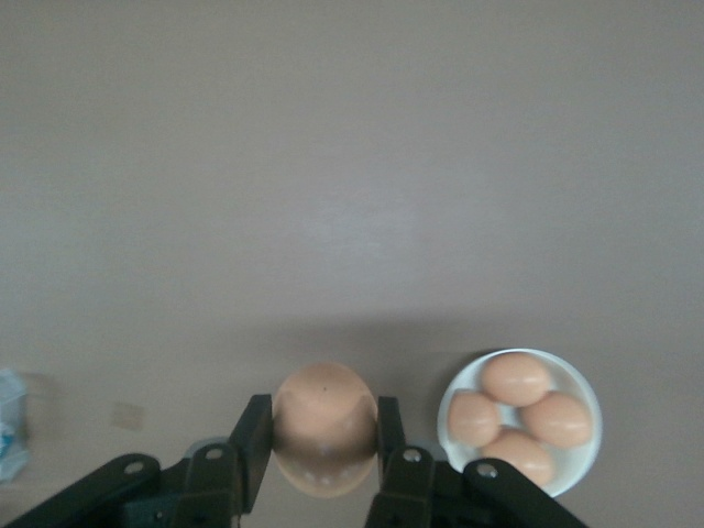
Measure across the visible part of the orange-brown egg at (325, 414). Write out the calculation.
Real span: about 5.0 cm
Endpoints: (325, 363), (325, 497)
Apparent span = 497 - 363 = 134 px
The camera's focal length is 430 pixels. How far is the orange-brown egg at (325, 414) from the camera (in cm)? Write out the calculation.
Distance from the camera = focal length * real span / apparent span = 430 * 5.0 / 134 = 16.0 cm
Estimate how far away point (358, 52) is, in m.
0.384
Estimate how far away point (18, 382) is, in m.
0.396
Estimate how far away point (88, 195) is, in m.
0.397
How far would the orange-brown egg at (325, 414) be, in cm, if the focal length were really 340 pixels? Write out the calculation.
Distance from the camera = focal length * real span / apparent span = 340 * 5.0 / 134 = 12.7 cm
